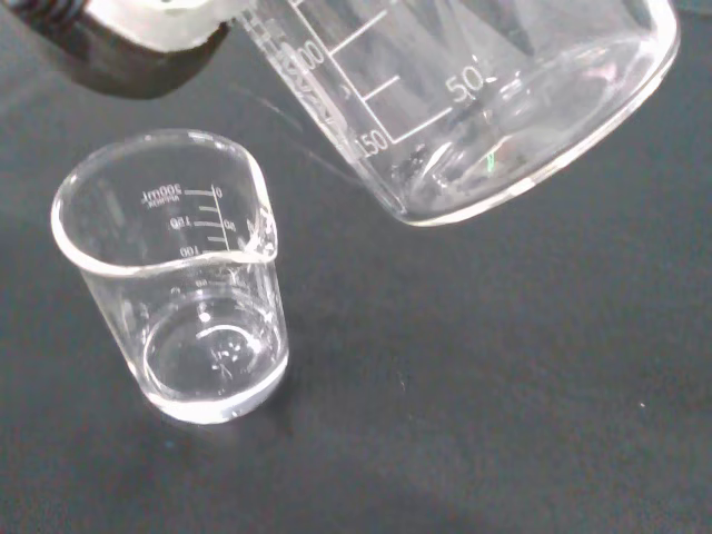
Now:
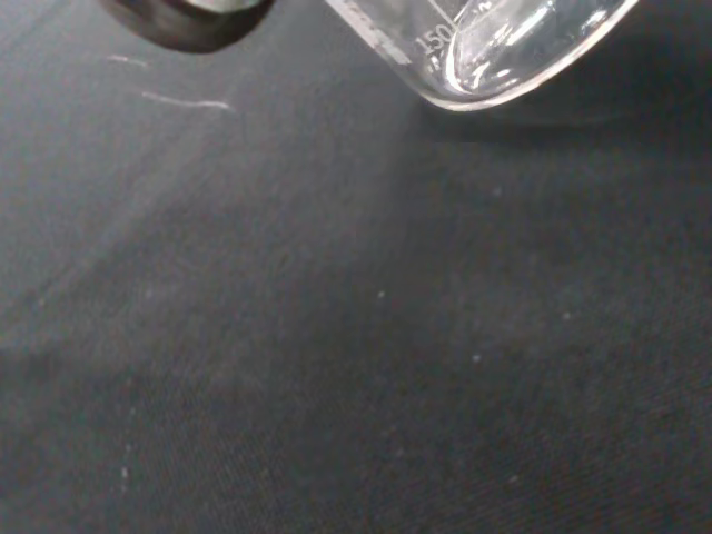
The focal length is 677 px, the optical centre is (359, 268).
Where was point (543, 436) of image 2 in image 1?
[576, 397]
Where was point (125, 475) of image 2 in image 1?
[402, 379]
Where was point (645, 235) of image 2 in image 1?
[610, 336]
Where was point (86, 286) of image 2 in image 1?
[334, 278]
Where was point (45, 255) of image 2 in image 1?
[292, 248]
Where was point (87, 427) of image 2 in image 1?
[371, 354]
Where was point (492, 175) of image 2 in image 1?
[550, 289]
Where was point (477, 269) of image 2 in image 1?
[548, 331]
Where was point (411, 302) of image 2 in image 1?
[521, 337]
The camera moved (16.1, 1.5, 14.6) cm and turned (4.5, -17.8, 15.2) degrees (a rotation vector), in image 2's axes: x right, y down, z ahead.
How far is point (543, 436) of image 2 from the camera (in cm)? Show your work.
Match in image 1: (576, 397)
Lens distortion: small
Corrected for the turn = (576, 397) rotated by (-4.5, 17.8, -15.2) degrees = (889, 376)
Parallax in x = 889 - 543 = 346 px
Pixels from centre = 889 - 359 = 530 px
Depth = (focal length * move right - pixels from centre * move ahead) / parallax = (677 * 16.1 - 530 * 14.6) / 346 = (10899.7 - 7738) / 346 = 3161.7 / 346 = 9.1 cm
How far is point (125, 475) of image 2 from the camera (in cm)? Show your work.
Match in image 1: (402, 379)
Lens distortion: small
Corrected for the turn = (402, 379) rotated by (-4.5, 17.8, -15.2) degrees = (664, 399)
Parallax in x = 664 - 125 = 539 px
Pixels from centre = 664 - 359 = 305 px
Depth = (focal length * move right - pixels from centre * move ahead) / parallax = (677 * 16.1 - 305 * 14.6) / 539 = (10899.7 - 4453) / 539 = 6446.7 / 539 = 12.0 cm
